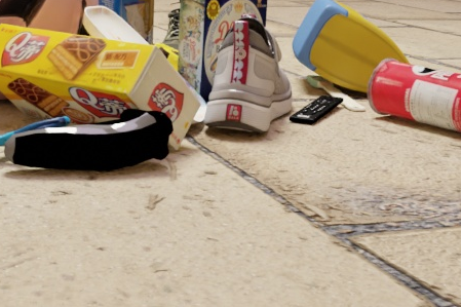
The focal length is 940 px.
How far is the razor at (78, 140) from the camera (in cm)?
88.2
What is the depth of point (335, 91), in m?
1.31
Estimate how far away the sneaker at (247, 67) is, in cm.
114.2
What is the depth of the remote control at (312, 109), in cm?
118.4
